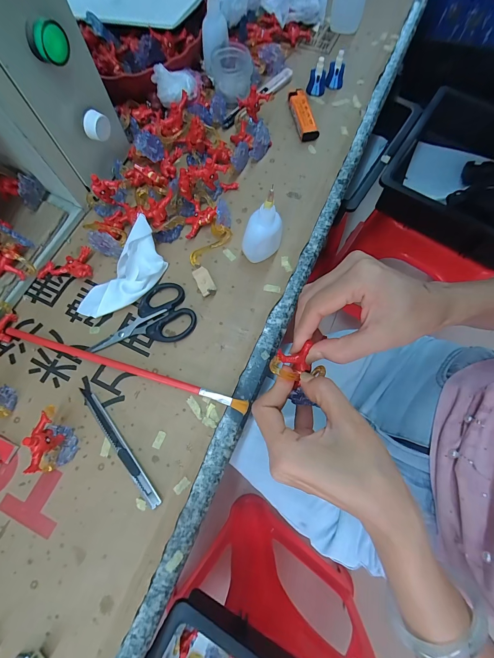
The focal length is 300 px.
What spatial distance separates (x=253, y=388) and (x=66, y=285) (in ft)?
0.790

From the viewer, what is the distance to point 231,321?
31.9cm

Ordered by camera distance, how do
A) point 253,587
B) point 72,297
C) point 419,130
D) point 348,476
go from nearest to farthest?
point 348,476, point 72,297, point 253,587, point 419,130

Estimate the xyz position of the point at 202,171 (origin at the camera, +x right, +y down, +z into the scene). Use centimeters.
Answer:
(-4.9, -17.5, 33.0)

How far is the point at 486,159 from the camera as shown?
65.3cm

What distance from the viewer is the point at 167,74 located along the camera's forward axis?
0.353 meters

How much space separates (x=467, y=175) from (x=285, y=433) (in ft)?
2.601

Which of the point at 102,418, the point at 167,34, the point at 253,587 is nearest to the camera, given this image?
the point at 102,418

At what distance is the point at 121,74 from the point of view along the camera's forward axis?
0.388 metres

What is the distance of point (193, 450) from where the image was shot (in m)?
0.283

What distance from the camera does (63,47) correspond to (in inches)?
9.83

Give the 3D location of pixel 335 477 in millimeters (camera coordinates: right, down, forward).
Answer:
(56, 94, 186)

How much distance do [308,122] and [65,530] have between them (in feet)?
1.709

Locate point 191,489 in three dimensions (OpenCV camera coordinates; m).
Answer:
(-0.052, 0.151, 0.278)

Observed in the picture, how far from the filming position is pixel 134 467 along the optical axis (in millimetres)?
271

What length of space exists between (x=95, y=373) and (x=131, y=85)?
36.7 cm

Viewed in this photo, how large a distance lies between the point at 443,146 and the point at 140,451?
2.843 feet

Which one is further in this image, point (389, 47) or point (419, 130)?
point (419, 130)

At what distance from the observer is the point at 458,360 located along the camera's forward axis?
1.208 feet

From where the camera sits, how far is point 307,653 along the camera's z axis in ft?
1.510

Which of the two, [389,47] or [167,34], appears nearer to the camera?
[167,34]

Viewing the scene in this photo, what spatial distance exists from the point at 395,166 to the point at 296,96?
304 millimetres

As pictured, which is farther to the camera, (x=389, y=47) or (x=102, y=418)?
(x=389, y=47)
